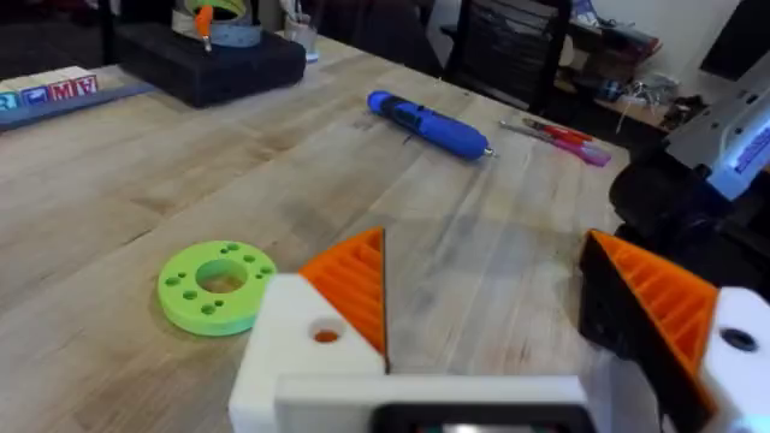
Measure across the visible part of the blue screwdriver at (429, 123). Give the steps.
True span ≈ 4.7 cm
Edge pixels: (422, 139), (436, 111)
Apparent span = √((436 − 422)² + (139 − 111)²) = 31 px
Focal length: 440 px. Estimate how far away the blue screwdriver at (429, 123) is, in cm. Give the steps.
Distance = focal length × true span / apparent span = 440 × 4.7 / 31 = 66.7 cm
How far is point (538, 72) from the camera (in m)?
1.71
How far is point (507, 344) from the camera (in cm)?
38.0
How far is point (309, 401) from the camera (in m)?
0.12
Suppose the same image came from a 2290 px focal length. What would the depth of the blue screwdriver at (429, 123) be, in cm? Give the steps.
Distance = focal length × true span / apparent span = 2290 × 4.7 / 31 = 347.2 cm
